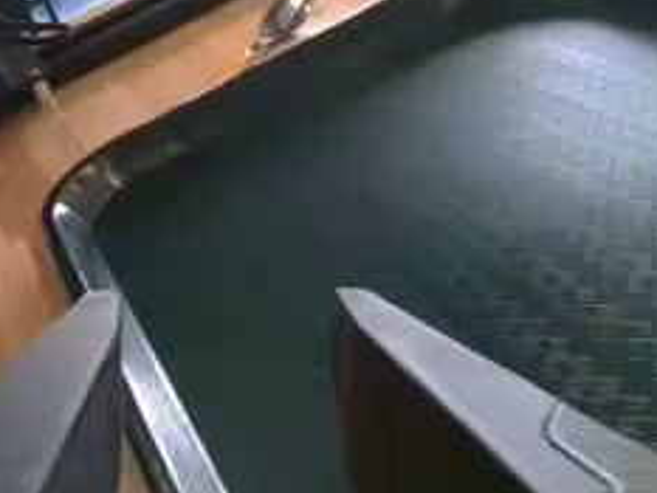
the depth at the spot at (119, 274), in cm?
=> Around 44.8 centimetres.
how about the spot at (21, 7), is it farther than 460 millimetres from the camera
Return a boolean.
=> True
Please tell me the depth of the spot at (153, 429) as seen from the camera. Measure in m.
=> Around 0.324 metres.
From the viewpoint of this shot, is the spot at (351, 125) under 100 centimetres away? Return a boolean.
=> True
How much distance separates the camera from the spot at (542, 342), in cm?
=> Around 33.3 centimetres.
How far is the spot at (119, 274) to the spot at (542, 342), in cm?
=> Around 21.0 centimetres.
